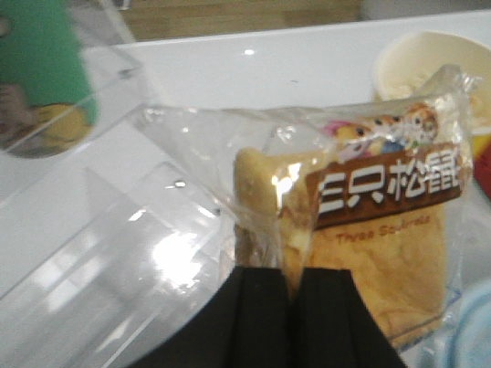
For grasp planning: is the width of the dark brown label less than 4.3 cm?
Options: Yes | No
Yes

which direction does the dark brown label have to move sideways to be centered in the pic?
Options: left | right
left

